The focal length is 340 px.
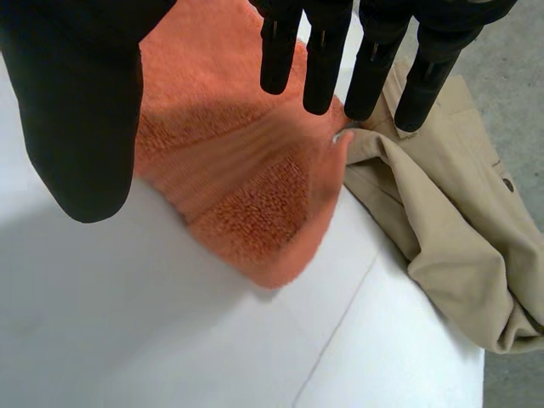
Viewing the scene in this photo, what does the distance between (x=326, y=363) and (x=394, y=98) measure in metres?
0.183

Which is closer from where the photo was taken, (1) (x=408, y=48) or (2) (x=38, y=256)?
(2) (x=38, y=256)

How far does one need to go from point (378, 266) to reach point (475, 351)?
117 millimetres

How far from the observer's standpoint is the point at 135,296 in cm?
12.9

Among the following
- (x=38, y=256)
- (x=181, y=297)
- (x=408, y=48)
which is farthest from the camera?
(x=408, y=48)

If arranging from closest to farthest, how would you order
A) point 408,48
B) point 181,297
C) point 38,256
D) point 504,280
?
point 38,256 < point 181,297 < point 504,280 < point 408,48

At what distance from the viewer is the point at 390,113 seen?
0.243 meters

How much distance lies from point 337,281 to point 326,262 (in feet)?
0.044

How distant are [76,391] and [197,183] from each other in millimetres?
96

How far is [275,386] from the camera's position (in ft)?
0.483

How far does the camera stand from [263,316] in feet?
0.526

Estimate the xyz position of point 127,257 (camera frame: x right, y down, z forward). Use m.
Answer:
(-0.057, 0.022, 0.134)

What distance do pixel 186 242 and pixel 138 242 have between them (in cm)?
2.2

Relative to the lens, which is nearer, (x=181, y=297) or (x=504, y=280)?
(x=181, y=297)

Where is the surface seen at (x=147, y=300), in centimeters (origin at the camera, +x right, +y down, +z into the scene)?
(-4.8, 3.9, 13.1)

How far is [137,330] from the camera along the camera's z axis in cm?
12.3

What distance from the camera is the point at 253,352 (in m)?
0.148

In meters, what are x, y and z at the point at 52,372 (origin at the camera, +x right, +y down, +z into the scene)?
(-0.067, 0.053, 0.103)

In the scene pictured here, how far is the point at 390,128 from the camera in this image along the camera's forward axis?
24.5cm

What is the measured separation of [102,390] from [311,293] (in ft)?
0.365

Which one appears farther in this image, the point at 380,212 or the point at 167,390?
the point at 380,212

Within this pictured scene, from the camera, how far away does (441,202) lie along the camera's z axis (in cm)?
21.9

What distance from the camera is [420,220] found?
0.210 metres
